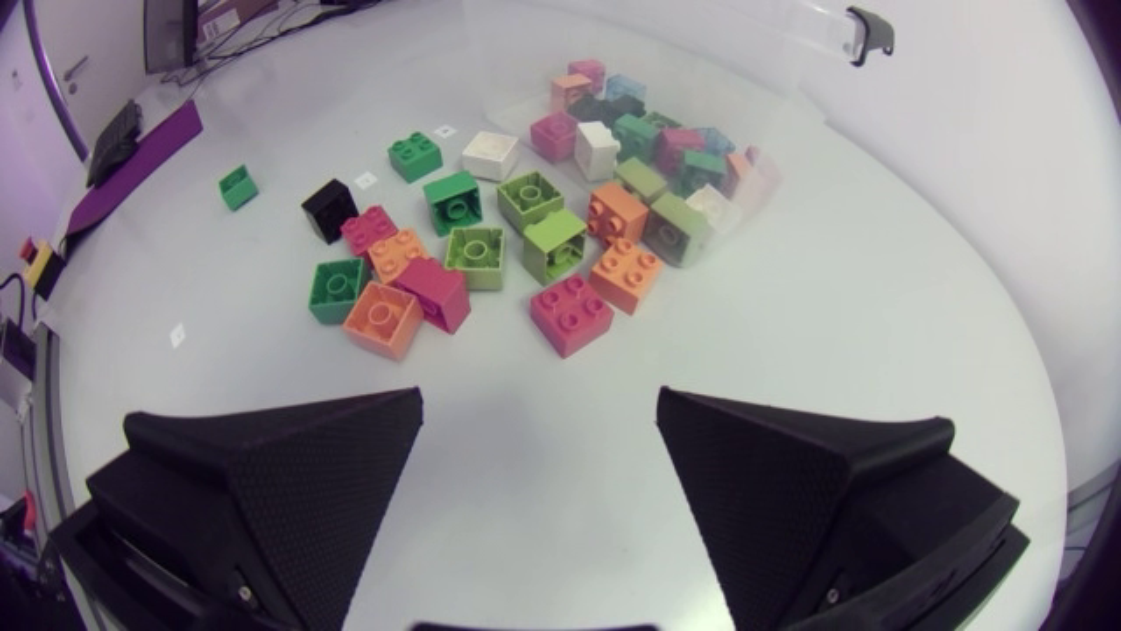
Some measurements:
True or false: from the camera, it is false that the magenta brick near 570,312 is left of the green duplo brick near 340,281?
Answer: true
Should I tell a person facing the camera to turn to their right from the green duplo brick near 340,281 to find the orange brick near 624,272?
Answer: no
